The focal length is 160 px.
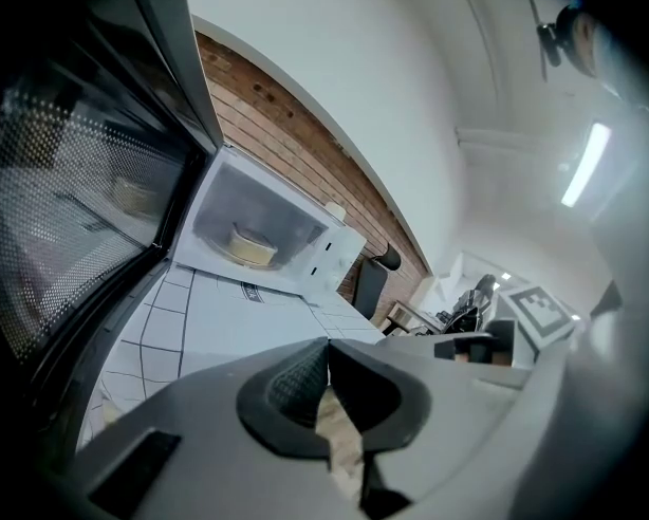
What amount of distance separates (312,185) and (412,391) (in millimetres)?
876

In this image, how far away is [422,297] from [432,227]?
145.1 cm

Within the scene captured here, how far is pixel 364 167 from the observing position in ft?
2.722

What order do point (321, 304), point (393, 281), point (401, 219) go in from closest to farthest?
1. point (321, 304)
2. point (401, 219)
3. point (393, 281)

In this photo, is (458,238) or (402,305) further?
(458,238)

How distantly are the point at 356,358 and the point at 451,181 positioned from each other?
7.242ft

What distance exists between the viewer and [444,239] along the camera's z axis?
202.4 centimetres

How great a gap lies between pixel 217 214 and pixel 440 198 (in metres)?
1.910

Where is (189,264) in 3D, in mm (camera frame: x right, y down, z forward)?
(-258, 9, 252)

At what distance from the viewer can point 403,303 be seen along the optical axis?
2263 mm

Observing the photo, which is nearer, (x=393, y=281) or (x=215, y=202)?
(x=215, y=202)

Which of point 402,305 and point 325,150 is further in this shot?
point 402,305

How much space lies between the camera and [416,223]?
133.4 centimetres

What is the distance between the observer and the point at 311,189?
80.1 cm

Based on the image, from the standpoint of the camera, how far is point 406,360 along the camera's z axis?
0.065m

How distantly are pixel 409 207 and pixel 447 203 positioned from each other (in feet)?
3.089

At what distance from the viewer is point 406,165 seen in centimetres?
93.1

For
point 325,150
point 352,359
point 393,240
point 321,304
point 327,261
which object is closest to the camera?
point 352,359

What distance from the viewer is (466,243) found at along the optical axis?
8.264 feet

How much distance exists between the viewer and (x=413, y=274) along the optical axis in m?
2.193

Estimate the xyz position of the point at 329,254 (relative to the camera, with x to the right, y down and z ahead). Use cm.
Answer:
(1.3, -1.6, 42.9)

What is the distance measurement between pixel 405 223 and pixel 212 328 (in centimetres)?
142.7

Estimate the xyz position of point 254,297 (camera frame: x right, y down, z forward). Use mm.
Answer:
(-158, 85, 336)
